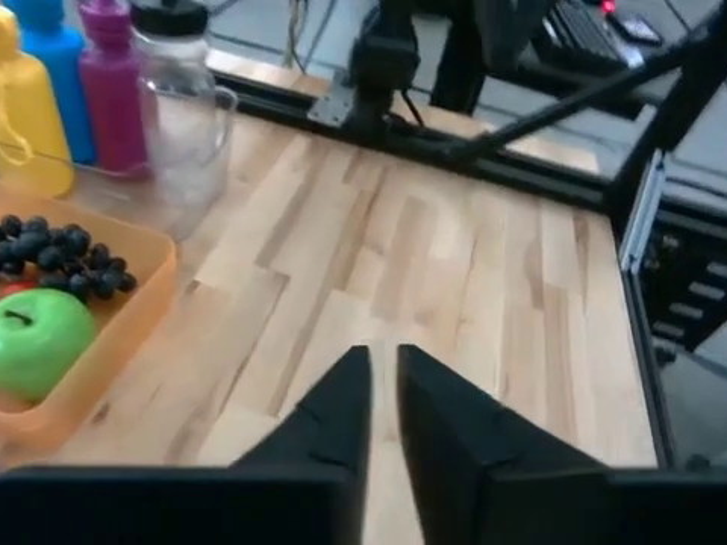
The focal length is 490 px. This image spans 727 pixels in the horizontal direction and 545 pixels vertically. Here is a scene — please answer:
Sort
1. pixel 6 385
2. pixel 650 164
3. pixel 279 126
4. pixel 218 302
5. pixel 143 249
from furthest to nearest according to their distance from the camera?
pixel 279 126, pixel 650 164, pixel 218 302, pixel 143 249, pixel 6 385

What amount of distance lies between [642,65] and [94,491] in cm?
67.7

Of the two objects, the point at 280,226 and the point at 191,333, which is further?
the point at 280,226

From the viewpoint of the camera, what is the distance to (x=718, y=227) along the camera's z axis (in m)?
0.688

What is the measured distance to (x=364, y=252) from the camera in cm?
55.2

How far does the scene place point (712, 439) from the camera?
60.40 inches

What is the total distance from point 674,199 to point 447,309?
436 millimetres

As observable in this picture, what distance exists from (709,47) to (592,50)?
370mm

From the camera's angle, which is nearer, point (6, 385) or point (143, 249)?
point (6, 385)

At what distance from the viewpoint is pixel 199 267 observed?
49.0 centimetres

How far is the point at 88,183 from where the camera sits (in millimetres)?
546

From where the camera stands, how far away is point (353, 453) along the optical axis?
0.061 meters

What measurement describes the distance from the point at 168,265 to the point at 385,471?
0.802 feet

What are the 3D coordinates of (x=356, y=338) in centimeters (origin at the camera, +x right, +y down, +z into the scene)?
(-0.7, 6.2, 46.4)

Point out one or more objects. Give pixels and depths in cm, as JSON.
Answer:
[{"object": "green apple", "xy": [32, 338], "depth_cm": 32.3}]

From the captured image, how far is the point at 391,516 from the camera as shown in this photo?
1.162ft

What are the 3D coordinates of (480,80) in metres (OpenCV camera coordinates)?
(0.230, -0.378, 0.978)

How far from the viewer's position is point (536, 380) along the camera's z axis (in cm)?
46.7
